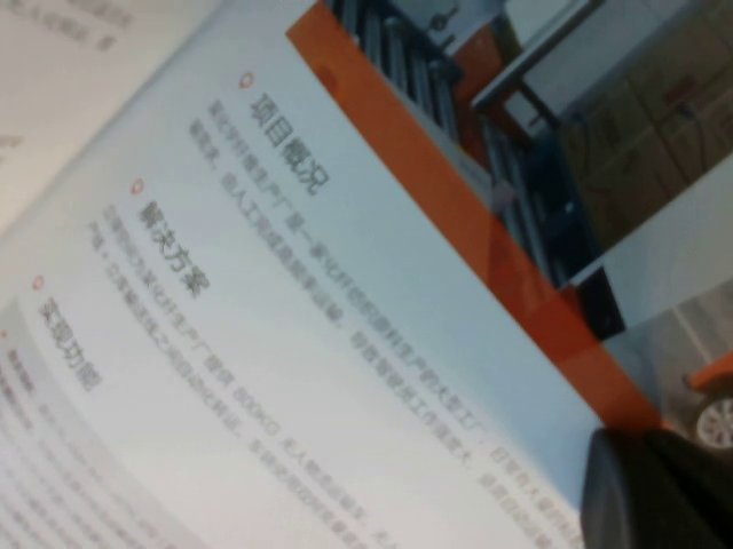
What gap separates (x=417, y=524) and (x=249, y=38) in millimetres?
94

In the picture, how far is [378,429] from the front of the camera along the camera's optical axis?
0.13 meters

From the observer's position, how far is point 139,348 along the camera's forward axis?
0.14m

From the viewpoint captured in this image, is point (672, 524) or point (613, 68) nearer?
point (672, 524)

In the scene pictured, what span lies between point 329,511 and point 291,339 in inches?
1.36

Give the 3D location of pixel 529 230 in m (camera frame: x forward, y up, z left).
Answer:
(0.119, 0.010, -0.028)

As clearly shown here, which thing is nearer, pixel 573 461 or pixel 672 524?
pixel 672 524

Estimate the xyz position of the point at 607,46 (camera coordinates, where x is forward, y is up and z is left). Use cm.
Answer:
(11.2, 3.9, -3.9)

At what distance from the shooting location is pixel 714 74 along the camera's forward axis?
0.11 m

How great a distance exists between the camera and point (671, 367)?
4.66 inches

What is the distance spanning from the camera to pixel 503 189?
119 mm

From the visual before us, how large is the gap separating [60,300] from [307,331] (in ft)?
0.17

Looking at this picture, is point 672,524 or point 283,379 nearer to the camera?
point 672,524

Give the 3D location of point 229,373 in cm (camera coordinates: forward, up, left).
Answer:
(13.4, -1.6, 2.6)

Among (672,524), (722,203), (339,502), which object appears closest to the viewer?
(672,524)

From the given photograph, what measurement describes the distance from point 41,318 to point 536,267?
0.10 metres

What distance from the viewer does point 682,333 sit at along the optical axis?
117mm

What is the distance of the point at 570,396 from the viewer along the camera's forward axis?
0.12 metres

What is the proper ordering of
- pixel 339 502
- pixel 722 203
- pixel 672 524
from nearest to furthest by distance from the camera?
pixel 672 524, pixel 722 203, pixel 339 502

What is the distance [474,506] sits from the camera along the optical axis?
0.420 feet

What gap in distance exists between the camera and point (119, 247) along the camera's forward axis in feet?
0.45

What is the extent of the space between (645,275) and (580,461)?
35 mm

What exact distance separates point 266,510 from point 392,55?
8.9cm
